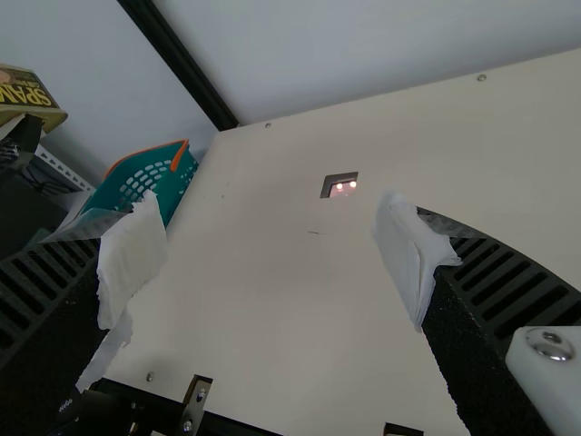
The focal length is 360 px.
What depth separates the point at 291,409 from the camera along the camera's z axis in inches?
16.75

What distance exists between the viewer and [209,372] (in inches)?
20.07

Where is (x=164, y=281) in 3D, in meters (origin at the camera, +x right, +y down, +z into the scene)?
(-0.240, 0.121, 0.676)

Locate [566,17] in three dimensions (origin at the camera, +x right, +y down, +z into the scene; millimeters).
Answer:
(423, -308, 544)

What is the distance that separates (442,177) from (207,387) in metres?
0.449

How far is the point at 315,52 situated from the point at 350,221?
0.375 metres

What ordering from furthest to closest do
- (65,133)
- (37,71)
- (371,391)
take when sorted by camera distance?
(65,133) > (37,71) > (371,391)

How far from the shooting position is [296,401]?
428mm

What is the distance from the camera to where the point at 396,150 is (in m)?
0.588

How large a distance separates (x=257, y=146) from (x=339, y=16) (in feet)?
0.999

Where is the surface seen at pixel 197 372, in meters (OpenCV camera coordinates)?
(-0.137, 0.227, 0.519)

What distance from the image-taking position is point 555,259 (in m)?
0.384

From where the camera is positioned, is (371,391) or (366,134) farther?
(366,134)

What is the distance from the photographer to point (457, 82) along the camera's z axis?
61.4 cm

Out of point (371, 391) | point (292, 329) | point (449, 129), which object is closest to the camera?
point (371, 391)

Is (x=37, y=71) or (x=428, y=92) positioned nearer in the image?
(x=428, y=92)

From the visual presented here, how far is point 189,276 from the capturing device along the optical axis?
25.62 inches

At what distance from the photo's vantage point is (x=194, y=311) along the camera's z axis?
593 millimetres

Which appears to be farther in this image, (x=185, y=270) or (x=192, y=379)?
(x=185, y=270)

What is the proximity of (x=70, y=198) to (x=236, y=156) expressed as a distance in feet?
2.901

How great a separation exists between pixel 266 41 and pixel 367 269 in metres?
0.514

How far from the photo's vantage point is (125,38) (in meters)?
0.813

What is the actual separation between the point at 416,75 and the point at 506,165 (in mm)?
298
